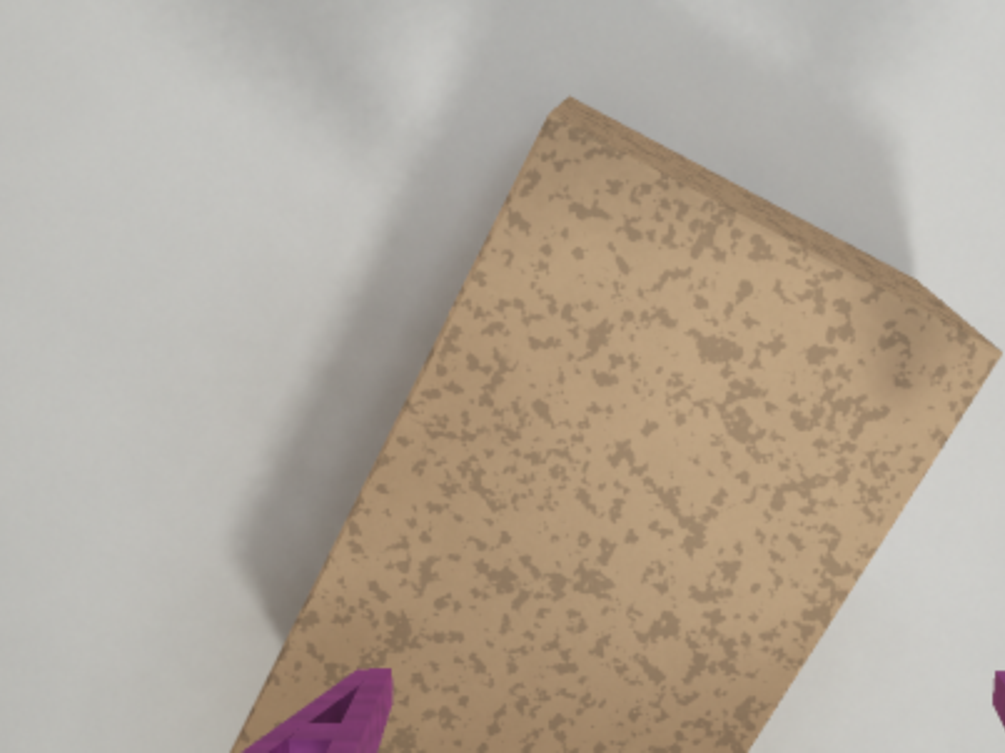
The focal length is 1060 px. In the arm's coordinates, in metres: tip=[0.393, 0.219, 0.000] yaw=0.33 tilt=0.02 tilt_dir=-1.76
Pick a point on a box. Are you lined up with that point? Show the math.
Box: at (629, 467)
Where the gripper would land: (678, 529)
Offset right in the image ≈ -0.009 m
Offset up in the image ≈ 0.011 m
Image right, in the arm's axes = (cos(yaw), sin(yaw)) = (cos(0.33), sin(0.33)) = (0.946, 0.324)
Image up, in the arm's axes = (-sin(yaw), cos(yaw)) = (-0.324, 0.946)
Move = offset right · image right + offset up · image up = -0.009 · (0.946, 0.324) + 0.011 · (-0.324, 0.946) = (-0.012, 0.007) m
Target = tip + move = (0.393, 0.219) + (-0.012, 0.007) = (0.381, 0.226) m
Length of the move = √((-0.012)² + 0.007²) = 0.014 m
Lined up (within 0.02 m)? 0.014 < 0.02, so yes
